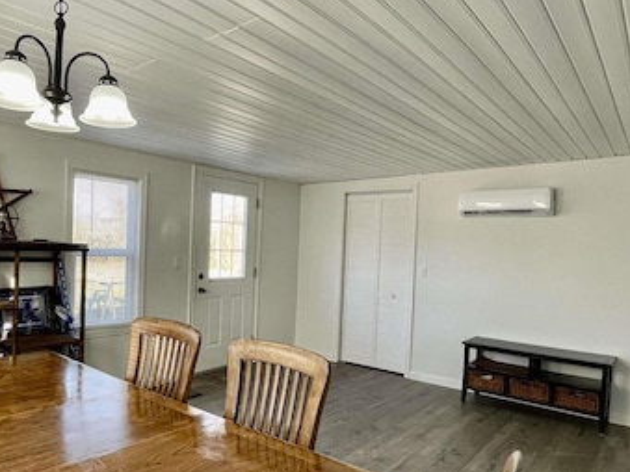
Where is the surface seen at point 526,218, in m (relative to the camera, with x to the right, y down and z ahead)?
(1.86, -0.14, 4.72)

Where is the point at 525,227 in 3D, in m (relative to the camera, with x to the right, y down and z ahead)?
(1.85, -0.06, 4.73)

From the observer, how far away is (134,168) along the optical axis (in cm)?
417

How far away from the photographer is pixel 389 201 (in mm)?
5618

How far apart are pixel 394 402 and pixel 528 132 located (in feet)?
7.99

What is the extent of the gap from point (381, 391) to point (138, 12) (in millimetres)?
3975

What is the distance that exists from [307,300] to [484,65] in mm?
4145

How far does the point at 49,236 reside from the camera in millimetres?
3519

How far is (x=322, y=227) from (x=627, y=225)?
294cm

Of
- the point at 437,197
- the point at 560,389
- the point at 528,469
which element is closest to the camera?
the point at 528,469

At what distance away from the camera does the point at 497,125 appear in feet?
11.0

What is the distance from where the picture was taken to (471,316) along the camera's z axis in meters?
4.98

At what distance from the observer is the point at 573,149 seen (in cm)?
413

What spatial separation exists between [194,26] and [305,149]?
2208mm

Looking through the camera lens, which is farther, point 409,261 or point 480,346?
point 409,261

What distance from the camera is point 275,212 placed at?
5.78 m

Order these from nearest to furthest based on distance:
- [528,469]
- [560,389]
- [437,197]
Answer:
[528,469], [560,389], [437,197]

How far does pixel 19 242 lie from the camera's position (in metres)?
2.96

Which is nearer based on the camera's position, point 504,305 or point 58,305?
point 58,305

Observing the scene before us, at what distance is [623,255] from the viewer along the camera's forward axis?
4.32 metres

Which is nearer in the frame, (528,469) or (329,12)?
(329,12)

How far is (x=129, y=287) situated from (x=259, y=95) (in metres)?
2.37

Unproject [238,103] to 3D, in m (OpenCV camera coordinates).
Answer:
(-0.45, -0.75, 2.80)
